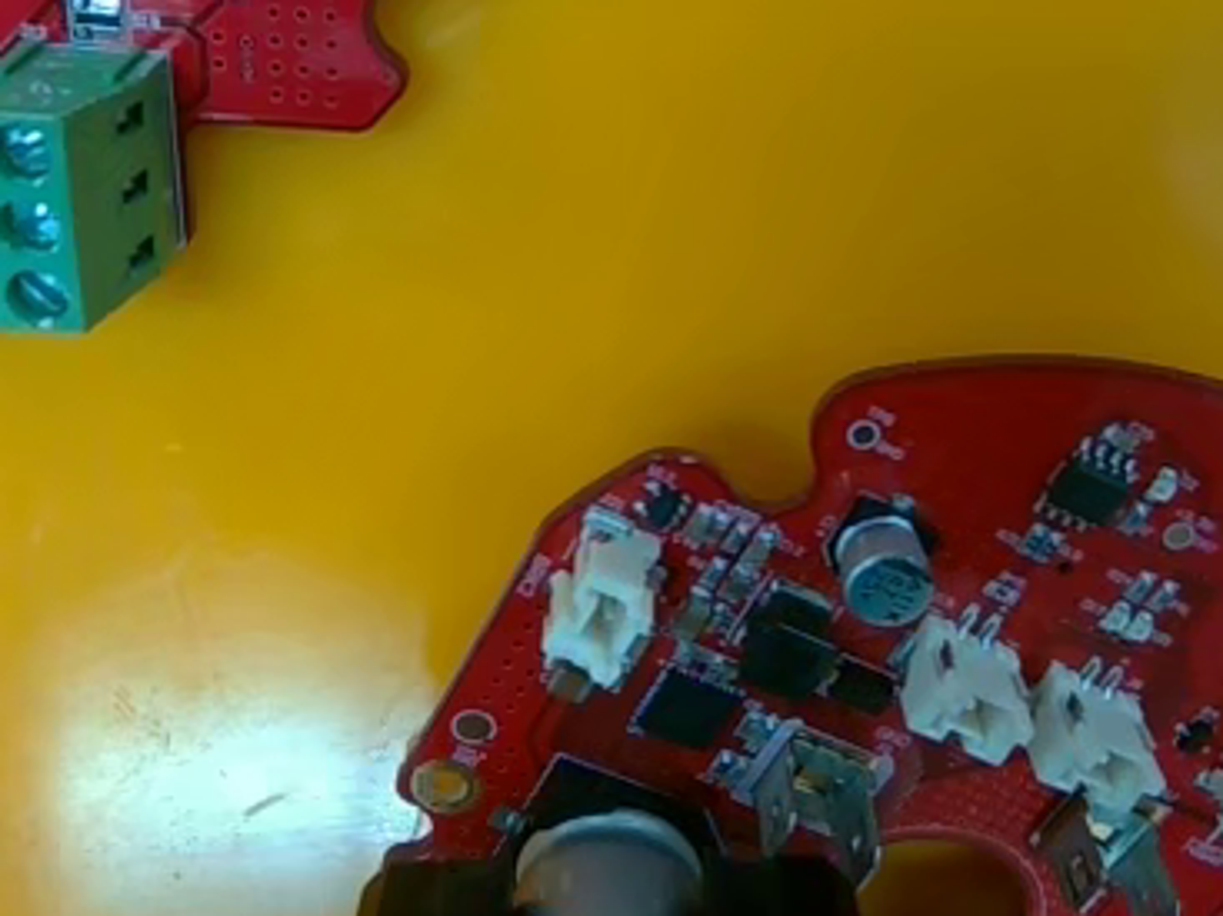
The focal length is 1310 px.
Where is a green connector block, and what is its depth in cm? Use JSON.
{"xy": [78, 184], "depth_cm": 8.4}
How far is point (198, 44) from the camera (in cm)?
9.2
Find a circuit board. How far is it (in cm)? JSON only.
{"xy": [1178, 671], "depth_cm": 10.1}
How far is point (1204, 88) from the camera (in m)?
0.099
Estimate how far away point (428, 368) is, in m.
0.106
